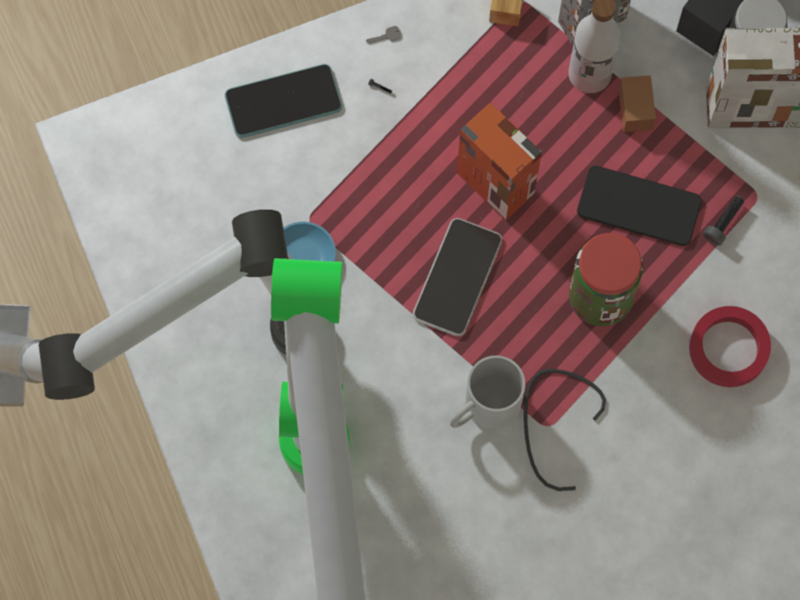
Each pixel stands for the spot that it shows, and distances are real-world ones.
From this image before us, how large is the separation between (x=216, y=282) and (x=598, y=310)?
23.02 inches

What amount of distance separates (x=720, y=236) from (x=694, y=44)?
0.964 ft

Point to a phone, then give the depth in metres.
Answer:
(457, 277), 3.411 metres

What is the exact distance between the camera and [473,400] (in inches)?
128.98

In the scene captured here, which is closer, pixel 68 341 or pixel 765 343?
pixel 68 341

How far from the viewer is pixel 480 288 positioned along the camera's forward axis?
3407mm

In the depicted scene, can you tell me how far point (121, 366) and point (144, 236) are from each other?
92.5 centimetres

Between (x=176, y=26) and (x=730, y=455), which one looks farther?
(x=176, y=26)

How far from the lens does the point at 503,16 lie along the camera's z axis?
3503mm

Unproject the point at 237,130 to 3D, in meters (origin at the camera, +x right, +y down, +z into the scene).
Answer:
(-0.224, -0.234, 3.471)

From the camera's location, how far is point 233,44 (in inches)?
177.25

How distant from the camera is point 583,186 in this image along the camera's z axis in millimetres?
3452

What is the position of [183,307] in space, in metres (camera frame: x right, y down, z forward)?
(-0.258, 0.009, 3.006)

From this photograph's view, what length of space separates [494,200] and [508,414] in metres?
0.31

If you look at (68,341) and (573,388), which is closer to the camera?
(68,341)

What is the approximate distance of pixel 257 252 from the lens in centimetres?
298.0

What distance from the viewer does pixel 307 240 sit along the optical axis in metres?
3.43

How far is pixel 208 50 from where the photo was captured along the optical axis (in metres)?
4.50
